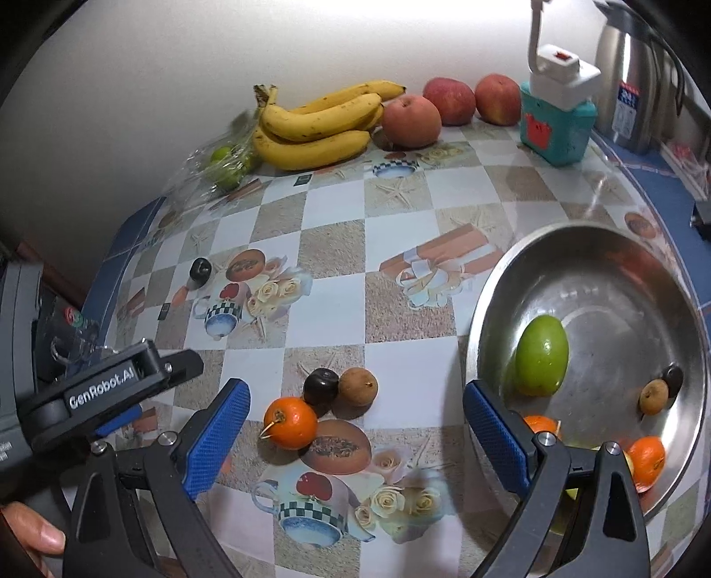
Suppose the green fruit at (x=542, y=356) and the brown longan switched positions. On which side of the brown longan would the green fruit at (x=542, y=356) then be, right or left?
left
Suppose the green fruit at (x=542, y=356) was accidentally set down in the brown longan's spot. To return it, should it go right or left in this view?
right
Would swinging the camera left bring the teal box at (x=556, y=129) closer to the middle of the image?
no
